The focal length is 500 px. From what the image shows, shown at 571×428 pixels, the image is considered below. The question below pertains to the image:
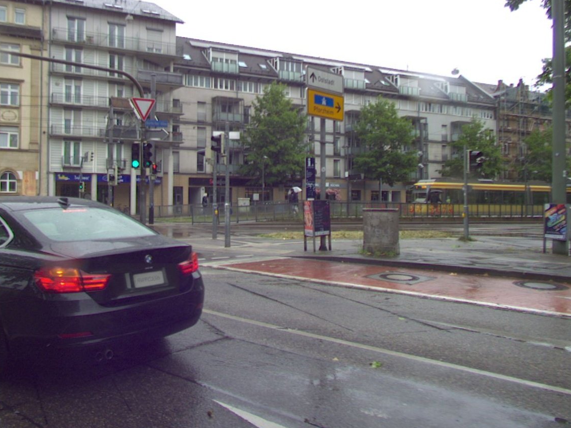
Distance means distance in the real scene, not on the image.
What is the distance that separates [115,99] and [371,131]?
29304 millimetres

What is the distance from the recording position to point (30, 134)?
4099 centimetres

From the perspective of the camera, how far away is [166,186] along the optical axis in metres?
52.0

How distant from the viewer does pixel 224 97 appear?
183ft

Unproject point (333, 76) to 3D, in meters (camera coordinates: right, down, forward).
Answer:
(1.18, -3.37, 12.80)

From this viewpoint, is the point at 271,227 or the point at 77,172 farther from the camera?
the point at 77,172

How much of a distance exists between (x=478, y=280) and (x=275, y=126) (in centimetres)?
4218

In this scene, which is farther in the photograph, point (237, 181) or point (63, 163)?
point (237, 181)

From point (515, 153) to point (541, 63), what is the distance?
197 feet

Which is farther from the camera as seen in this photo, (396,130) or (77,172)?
(396,130)

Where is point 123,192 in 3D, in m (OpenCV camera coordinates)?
(-16.51, -2.08, 49.55)

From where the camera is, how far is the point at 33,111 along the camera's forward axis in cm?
4106

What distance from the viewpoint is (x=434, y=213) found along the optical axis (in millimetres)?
36243

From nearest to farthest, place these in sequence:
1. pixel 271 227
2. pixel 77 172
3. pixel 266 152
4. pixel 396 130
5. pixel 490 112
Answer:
pixel 271 227 < pixel 77 172 < pixel 266 152 < pixel 396 130 < pixel 490 112

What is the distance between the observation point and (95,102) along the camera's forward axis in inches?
1739

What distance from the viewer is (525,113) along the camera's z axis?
82079mm

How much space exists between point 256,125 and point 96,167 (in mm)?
20256

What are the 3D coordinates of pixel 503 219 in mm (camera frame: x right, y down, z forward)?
(15792, 292, 39965)

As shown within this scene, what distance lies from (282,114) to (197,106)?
383 inches

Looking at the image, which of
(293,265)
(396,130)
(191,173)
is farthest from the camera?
(396,130)

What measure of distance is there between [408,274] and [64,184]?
43249mm

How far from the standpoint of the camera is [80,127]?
4350 cm

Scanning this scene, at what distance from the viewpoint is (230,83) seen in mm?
56369
